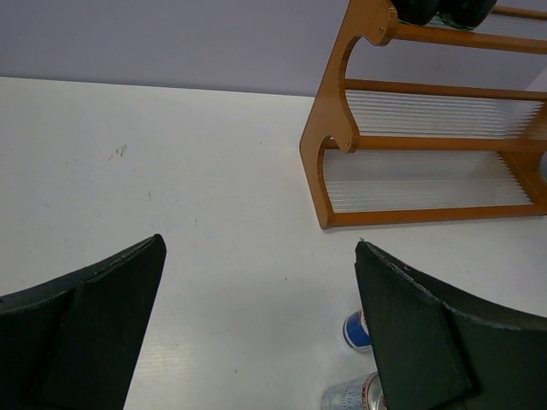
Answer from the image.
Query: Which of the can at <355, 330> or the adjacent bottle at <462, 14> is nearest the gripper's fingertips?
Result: can
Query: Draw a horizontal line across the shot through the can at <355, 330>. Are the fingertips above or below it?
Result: above
